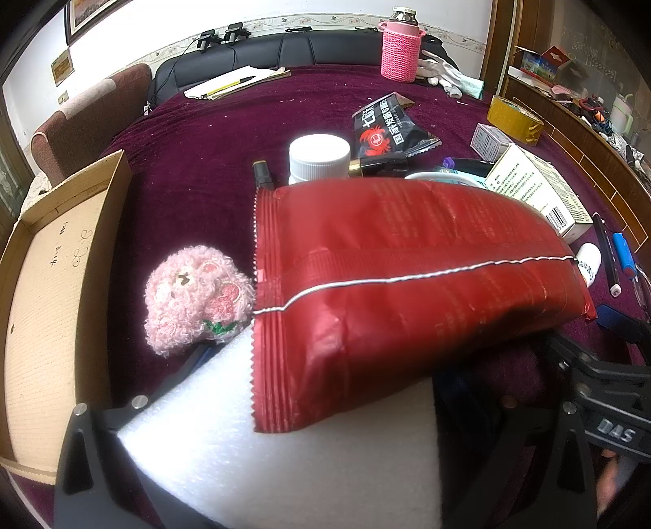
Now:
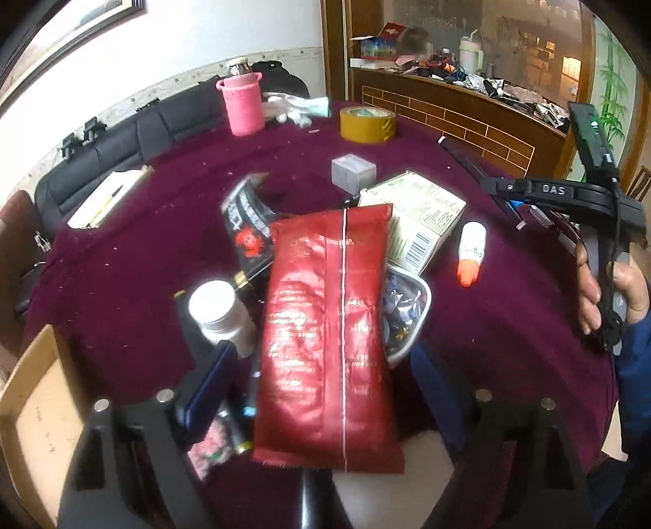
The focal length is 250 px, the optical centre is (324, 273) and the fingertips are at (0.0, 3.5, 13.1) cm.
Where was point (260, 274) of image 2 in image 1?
[377, 166]
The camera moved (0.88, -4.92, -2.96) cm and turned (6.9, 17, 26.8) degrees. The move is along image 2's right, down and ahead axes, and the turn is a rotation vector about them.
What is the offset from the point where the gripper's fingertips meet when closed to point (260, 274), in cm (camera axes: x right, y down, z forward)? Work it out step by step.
In image 1: (377, 166)
Lens distortion: too large to triangulate
Depth ≈ 18.9 cm
Right of the camera ≈ -5.0 cm
Down from the camera ≈ 0.1 cm
From the fingertips = (right, down, depth) − fingertips = (-5.0, 0.1, 18.9) − (0.0, 3.5, 13.1) = (-5.0, -3.4, 5.8) cm
Between the fingers? no
